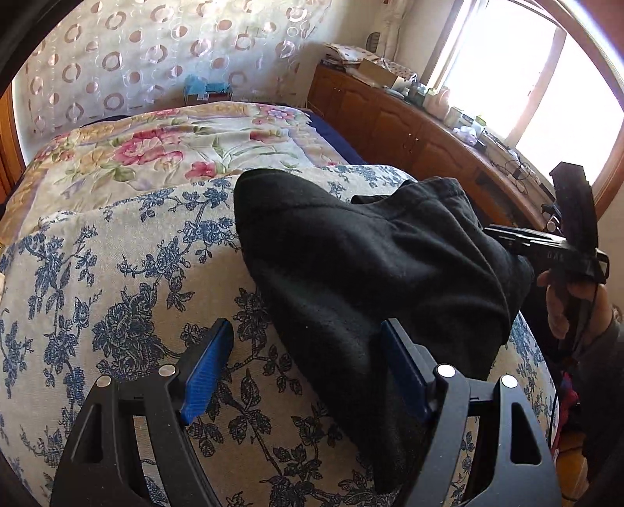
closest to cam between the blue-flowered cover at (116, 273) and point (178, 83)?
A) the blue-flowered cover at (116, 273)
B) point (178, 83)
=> A
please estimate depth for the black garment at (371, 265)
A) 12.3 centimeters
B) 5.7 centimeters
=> A
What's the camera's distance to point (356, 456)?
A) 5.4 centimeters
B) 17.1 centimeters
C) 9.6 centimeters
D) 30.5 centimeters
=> C
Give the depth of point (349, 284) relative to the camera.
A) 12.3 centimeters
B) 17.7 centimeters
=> A
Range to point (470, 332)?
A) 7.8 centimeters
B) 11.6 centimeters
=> B
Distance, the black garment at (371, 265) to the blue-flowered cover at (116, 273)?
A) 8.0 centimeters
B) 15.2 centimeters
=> B
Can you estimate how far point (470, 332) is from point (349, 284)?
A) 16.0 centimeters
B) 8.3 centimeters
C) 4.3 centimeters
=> B
